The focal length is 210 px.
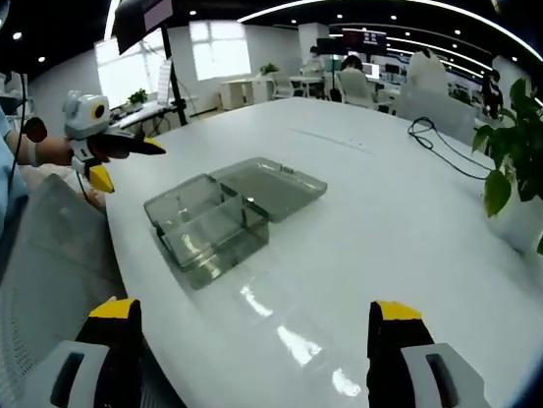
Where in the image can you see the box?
(208,224)

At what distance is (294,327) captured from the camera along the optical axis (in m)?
0.171

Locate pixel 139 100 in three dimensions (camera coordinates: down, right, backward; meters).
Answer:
(-1.644, -2.007, -2.477)

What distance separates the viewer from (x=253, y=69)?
4673 millimetres

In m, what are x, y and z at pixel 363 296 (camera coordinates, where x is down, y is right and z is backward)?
(0.096, 0.100, -0.190)

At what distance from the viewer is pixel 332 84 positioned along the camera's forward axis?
3.259 meters

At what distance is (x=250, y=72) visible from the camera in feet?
15.420

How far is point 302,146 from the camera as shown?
511 millimetres

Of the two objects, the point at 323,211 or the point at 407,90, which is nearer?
the point at 323,211

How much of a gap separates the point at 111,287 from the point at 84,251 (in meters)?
0.073

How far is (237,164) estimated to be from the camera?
1.208 ft

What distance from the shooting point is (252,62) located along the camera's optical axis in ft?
15.013

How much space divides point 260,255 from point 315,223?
3.58 inches

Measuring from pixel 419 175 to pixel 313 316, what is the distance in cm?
39.9

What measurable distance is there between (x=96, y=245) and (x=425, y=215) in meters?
0.556

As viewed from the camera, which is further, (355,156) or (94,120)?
(355,156)

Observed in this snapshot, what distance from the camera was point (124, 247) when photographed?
0.262 meters

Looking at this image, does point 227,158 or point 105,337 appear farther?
point 227,158
